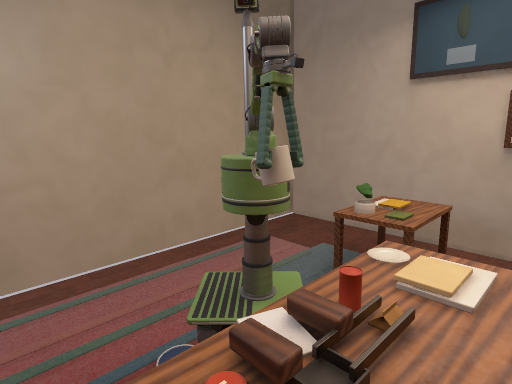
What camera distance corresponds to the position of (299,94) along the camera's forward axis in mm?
4904

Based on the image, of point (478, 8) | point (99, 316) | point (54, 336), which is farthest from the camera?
point (478, 8)

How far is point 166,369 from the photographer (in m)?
0.793

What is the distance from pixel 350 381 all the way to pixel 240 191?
2.943 feet

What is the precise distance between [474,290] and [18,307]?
3.109 metres

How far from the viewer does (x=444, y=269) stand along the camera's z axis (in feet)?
3.967

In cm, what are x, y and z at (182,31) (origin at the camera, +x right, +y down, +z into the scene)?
(-82.7, -180.5, 363.9)

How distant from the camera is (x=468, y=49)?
10.706 ft

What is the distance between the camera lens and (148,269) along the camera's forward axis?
10.736ft

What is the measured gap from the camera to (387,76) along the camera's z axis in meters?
3.920

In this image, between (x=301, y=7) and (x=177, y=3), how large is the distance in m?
1.962

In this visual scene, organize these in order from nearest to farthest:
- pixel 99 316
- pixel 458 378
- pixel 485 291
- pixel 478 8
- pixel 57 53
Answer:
pixel 458 378, pixel 485 291, pixel 99 316, pixel 57 53, pixel 478 8

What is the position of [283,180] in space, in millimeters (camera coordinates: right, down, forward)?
(69, -29, 811)

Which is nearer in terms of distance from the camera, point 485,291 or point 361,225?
point 485,291

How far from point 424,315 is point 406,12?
3787mm

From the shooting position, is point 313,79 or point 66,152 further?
point 313,79

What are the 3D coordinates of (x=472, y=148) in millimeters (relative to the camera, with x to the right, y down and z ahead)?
(2272, -457, 3396)

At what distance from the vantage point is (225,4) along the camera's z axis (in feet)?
13.080

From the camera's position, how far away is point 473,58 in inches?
127.72

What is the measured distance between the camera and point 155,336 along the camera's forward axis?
85.64 inches

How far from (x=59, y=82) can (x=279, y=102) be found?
2.912 m

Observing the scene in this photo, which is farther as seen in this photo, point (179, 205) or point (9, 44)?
point (179, 205)

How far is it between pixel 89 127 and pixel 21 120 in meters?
0.533
